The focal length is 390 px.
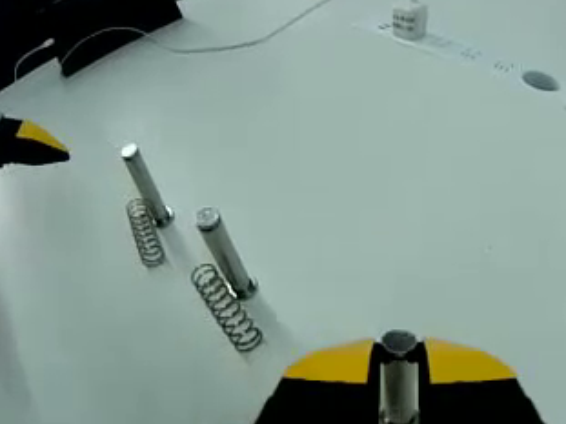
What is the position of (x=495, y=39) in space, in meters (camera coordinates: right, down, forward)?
(0.249, -0.209, 0.376)

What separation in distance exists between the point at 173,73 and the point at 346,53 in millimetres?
204

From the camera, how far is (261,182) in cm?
26.3

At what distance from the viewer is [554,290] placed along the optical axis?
16.3 centimetres

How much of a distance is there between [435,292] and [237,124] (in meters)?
0.213

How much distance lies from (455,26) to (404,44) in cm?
10.0

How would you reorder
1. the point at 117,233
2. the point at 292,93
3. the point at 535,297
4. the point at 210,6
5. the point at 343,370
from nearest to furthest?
the point at 343,370 < the point at 535,297 < the point at 117,233 < the point at 292,93 < the point at 210,6

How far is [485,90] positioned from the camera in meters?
0.301

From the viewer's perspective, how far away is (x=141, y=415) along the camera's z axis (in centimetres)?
16.6

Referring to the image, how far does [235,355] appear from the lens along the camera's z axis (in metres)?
0.182

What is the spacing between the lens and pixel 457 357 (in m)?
0.089

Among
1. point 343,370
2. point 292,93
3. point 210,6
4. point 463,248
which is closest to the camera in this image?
point 343,370

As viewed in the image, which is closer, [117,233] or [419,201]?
[419,201]

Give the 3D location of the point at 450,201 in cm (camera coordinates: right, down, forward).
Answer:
(10.3, -0.6, 22.1)

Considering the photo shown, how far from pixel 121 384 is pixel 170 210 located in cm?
12.2

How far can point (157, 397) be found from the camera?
172 mm

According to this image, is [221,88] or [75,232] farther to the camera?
[221,88]

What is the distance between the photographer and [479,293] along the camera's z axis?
175mm

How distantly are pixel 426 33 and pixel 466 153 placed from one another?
23.6cm

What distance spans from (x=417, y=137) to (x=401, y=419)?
0.666ft

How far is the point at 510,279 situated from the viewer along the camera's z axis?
0.574 ft

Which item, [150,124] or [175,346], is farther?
[150,124]

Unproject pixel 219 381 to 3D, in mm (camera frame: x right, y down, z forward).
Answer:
(-35, 81, 174)
